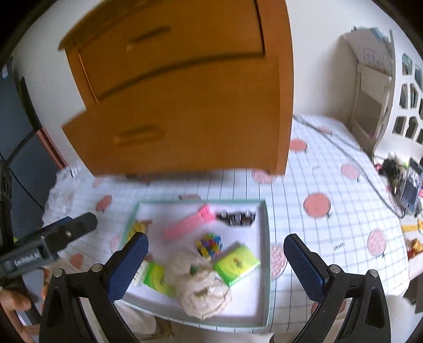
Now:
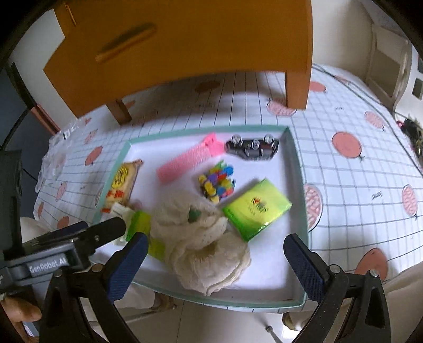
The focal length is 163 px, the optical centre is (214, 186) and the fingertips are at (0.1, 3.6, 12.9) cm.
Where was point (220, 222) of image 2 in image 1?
[211, 273]
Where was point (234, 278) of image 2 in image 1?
[220, 309]
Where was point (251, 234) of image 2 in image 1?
[232, 282]
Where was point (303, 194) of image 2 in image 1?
[270, 255]
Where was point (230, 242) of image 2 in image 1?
[218, 286]
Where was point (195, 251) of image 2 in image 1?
[194, 291]
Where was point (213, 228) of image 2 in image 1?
[207, 277]
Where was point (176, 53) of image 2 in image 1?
[179, 154]
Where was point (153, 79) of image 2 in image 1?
[161, 169]
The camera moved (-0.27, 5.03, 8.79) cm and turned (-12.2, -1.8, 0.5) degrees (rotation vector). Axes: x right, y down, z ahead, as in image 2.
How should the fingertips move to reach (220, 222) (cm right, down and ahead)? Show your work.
In image 1: (211, 273)
Lens distortion: too large to triangulate
Depth by eye: about 16.0 cm
Right of the camera = (x - centre x) * depth / focal length = (220 - 214) * 16.0 / 163 = 0.6 cm
Down from the camera = (y - centre y) * depth / focal length = (222 - 186) * 16.0 / 163 = 3.5 cm
Offset = (right, down, depth) - fingertips = (0.6, 3.5, 16.0) - (0.1, 3.6, 12.9) = (0.5, -0.1, 3.1) cm
Between the fingers? no
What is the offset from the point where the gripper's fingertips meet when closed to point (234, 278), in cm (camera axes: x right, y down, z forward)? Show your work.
In image 1: (220, 309)
Lens distortion: too large to triangulate
Depth by eye: about 14.6 cm
Right of the camera: about 2.1 cm
Down from the camera: about 9.4 cm
Offset = (right, down, depth) - fingertips = (2.1, 9.4, 14.6) - (0.1, 3.6, 12.9) = (2.0, 5.8, 1.7) cm
Between the fingers? no
